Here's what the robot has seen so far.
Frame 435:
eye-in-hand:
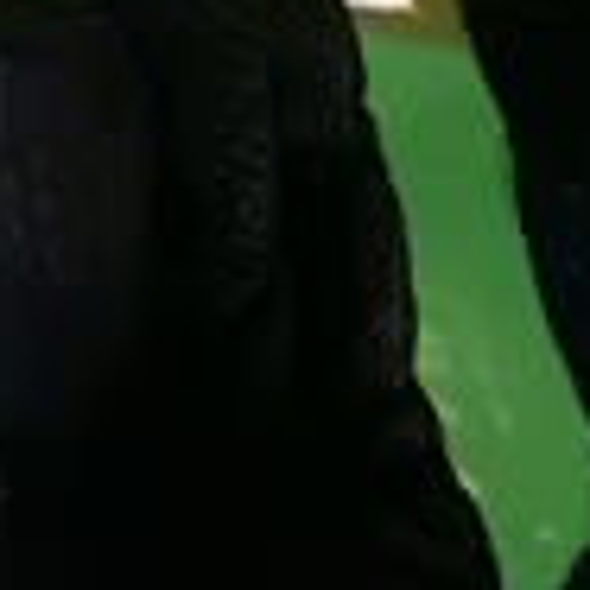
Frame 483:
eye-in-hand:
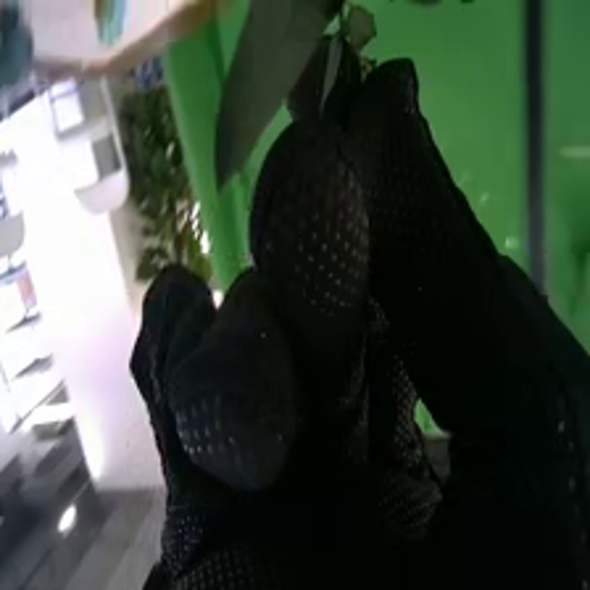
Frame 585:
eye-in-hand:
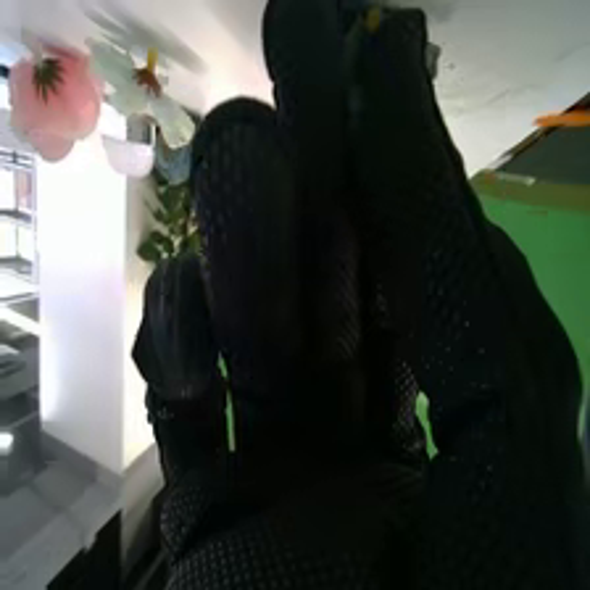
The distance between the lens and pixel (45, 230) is two hundred seventy-nine centimetres.
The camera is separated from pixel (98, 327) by two hundred seventy-seven centimetres.
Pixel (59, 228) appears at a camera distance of two hundred seventy-six centimetres.
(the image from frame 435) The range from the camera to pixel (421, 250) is one hundred twenty-five centimetres.
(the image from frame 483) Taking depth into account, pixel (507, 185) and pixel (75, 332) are three hundred forty-seven centimetres apart.
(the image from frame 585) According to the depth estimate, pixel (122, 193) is two hundred sixty centimetres from the camera.
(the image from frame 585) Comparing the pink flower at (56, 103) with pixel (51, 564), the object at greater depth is pixel (51, 564).
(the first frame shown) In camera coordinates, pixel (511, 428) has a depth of one hundred twenty-three centimetres.
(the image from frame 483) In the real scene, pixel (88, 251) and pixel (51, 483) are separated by two hundred fifteen centimetres, point to point.
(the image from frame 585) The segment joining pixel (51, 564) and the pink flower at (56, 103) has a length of three hundred twelve centimetres.
